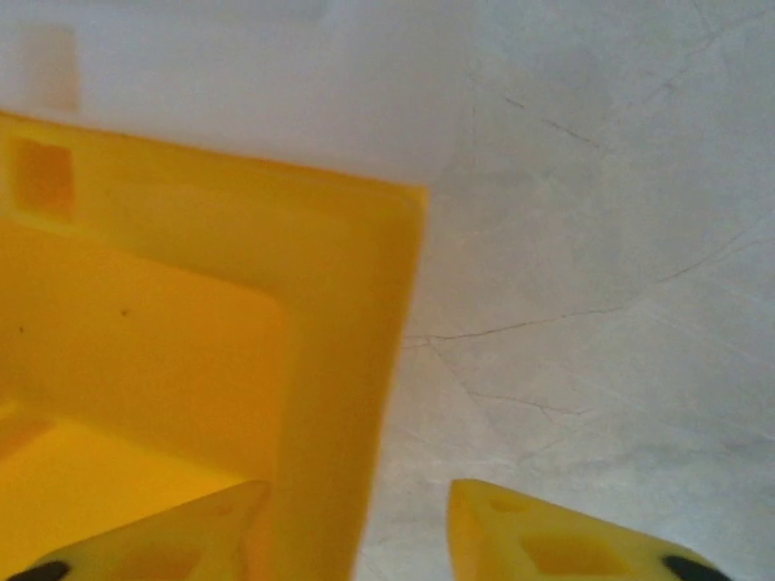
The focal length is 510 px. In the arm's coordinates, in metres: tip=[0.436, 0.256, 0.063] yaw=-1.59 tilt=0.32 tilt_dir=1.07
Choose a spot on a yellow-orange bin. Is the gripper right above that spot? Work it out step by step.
Yellow-orange bin: pixel (139, 351)
Where the gripper would land: (408, 395)
Gap right in the picture ≈ -0.074 m
Gap up in the picture ≈ 0.009 m
Picture right, in the arm's axes = (cos(yaw), sin(yaw)) = (cos(-1.59), sin(-1.59)) = (-0.019, -1.000)
Picture up, in the arm's axes = (-sin(yaw), cos(yaw)) = (1.000, -0.019)
Move = gap right × picture right + gap up × picture up = -0.074 × (-0.019, -1.000) + 0.009 × (1.000, -0.019) = (0.010, 0.074) m
Goal = tip + move = (0.436, 0.256) + (0.010, 0.074) = (0.446, 0.330) m
Distance to move = √(0.010² + 0.074²) = 0.075 m
Lined up (within 0.02 m)? 0.075 ≥ 0.02, so no
